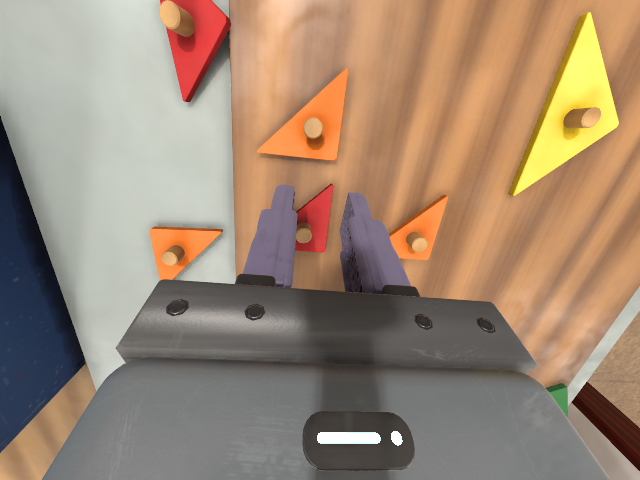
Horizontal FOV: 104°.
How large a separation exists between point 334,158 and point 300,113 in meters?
0.037

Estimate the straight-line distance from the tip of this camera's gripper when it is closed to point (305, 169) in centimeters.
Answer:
4.8

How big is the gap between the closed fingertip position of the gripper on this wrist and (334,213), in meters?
0.049

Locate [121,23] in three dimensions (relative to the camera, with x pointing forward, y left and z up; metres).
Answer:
(0.153, 0.121, 0.132)

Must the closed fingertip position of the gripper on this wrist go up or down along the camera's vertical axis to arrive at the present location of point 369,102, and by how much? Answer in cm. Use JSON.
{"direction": "up", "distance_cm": 7.5}

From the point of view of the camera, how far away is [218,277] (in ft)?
0.740

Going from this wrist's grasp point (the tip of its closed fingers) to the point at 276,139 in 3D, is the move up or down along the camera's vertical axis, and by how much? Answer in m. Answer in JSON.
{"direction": "up", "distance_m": 0.050}

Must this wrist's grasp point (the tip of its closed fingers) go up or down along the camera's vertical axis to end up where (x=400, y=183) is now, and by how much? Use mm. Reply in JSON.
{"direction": "up", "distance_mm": 25}

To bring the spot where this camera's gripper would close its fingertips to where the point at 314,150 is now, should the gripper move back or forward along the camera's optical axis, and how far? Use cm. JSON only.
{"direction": "forward", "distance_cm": 2.2}

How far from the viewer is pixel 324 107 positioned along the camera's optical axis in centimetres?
16.4

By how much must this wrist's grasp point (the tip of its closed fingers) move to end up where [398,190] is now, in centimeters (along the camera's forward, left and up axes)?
(4.2, -6.2, 2.0)

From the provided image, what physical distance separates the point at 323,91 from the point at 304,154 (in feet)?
0.133

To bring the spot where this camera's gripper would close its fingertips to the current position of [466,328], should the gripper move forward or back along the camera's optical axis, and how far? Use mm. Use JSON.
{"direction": "back", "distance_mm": 87}

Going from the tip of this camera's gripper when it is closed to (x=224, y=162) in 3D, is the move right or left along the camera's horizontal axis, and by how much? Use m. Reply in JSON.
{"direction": "left", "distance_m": 0.071}

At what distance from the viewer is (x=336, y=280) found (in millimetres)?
224

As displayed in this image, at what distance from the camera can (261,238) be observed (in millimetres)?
99

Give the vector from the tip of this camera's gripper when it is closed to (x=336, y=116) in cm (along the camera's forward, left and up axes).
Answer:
(1.4, -1.2, 6.4)

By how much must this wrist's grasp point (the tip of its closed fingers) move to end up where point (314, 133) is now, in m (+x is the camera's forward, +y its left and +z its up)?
(0.005, 0.003, 0.048)

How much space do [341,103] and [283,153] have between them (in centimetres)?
5.0

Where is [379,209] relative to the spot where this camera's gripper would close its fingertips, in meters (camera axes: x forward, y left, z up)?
(0.048, -0.049, 0.006)
